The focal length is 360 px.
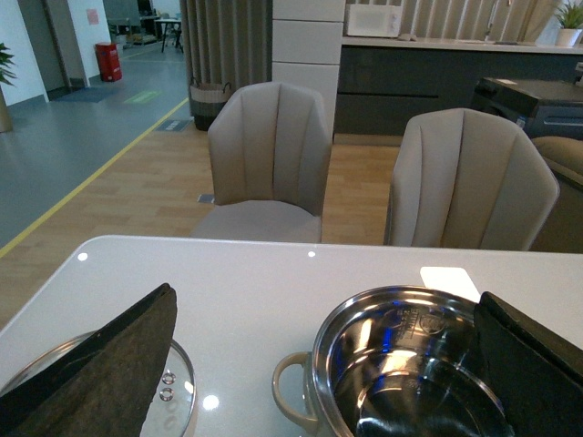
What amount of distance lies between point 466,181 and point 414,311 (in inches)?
32.87

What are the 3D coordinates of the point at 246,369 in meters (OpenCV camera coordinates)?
(-0.061, 0.202, 0.505)

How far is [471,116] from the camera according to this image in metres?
1.074

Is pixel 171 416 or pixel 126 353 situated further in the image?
pixel 171 416

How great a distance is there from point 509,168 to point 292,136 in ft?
2.458

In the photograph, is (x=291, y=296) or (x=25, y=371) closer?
(x=25, y=371)

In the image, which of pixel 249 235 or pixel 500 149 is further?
pixel 249 235

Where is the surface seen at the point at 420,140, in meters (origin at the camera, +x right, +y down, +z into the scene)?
(0.383, -0.246, 1.071)

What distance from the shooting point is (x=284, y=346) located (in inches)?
21.32

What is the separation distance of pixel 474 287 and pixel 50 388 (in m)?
0.725

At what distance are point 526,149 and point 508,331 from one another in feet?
3.820

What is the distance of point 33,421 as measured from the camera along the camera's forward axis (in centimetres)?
5.6

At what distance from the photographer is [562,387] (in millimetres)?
72

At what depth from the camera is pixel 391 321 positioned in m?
0.425

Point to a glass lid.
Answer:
[178, 404]

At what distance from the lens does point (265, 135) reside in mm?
1454

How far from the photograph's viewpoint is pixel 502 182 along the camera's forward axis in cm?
108.7

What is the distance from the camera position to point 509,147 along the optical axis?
1.057 metres
